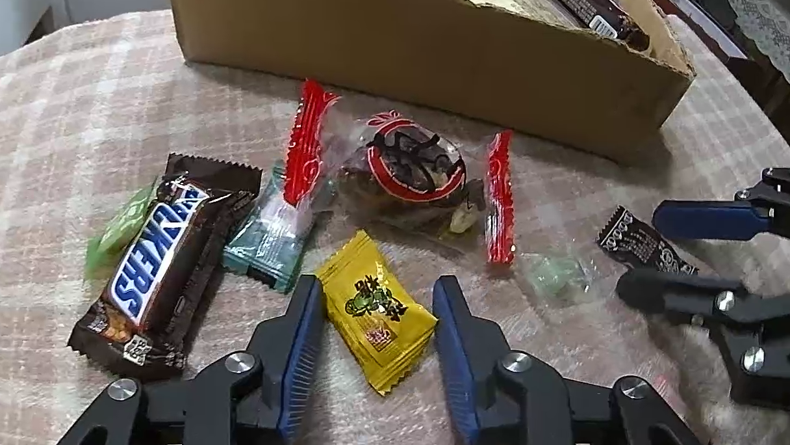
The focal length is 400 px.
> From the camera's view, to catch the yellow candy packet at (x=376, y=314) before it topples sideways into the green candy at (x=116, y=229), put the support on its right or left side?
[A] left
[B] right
A
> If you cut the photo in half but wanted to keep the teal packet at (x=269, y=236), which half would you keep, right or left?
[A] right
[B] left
B
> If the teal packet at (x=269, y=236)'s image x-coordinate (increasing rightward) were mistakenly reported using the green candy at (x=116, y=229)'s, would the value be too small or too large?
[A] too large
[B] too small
B
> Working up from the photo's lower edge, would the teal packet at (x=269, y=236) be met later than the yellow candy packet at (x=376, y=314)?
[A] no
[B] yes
B
